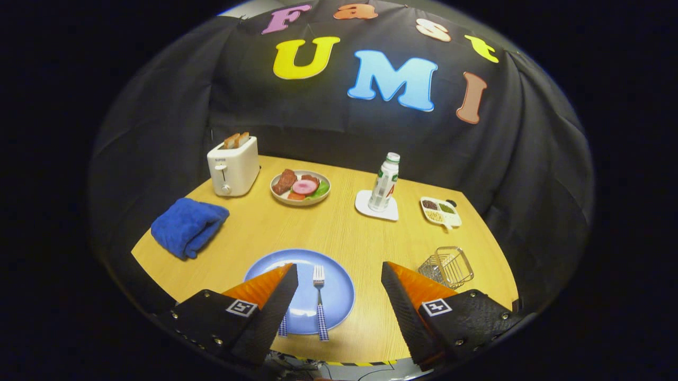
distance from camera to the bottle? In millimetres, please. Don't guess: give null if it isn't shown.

470 millimetres

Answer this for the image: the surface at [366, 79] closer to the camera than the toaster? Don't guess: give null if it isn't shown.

No

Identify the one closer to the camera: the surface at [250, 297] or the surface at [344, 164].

The surface at [250, 297]

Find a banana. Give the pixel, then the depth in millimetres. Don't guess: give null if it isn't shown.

null

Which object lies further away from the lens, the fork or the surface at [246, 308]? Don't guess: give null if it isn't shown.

The fork

